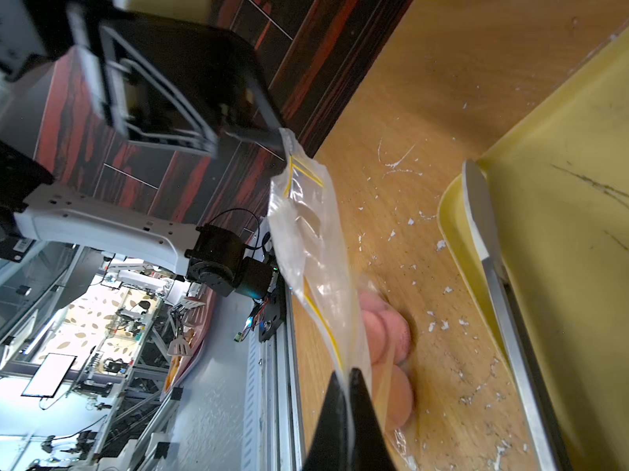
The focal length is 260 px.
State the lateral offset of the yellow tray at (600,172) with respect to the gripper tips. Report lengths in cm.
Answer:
The sideways correction needed to align the end effector with the yellow tray at (600,172) is 15.3 cm right.
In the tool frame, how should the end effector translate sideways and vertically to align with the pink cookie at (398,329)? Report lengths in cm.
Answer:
In the gripper frame, pointing the fingers straight at the pink cookie at (398,329) calls for a shift of 4.5 cm right and 7.5 cm down.
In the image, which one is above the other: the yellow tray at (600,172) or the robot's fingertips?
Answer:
The yellow tray at (600,172) appears above the robot's fingertips in the image.
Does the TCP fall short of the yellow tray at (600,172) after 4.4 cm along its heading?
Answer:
Yes.
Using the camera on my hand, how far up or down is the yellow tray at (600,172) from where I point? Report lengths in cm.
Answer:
In the tool frame, the up-or-down offset from the tool line to the yellow tray at (600,172) is 4.8 cm up.
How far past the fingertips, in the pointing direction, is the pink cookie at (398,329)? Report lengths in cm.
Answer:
The approach depth from the fingertips to the pink cookie at (398,329) is about 9.9 cm.
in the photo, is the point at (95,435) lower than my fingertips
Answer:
Yes.
